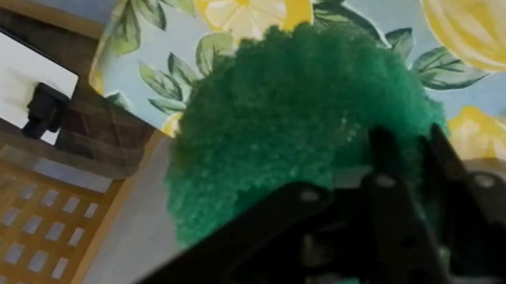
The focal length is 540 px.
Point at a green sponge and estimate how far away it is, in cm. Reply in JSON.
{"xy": [278, 109], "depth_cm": 15.2}
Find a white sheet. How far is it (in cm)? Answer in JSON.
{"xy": [1, 73], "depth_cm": 100.4}
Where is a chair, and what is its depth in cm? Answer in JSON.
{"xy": [13, 213], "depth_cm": 116.0}
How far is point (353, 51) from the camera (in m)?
0.165
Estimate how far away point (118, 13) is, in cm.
39.0
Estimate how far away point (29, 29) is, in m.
0.928
